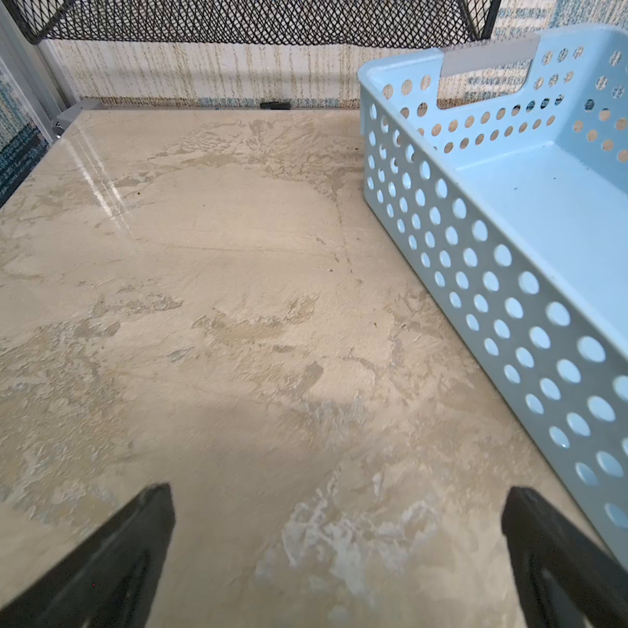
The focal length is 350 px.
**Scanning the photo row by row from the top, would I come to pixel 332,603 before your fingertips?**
no

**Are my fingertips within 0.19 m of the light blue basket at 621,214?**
no

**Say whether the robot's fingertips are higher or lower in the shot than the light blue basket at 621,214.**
lower

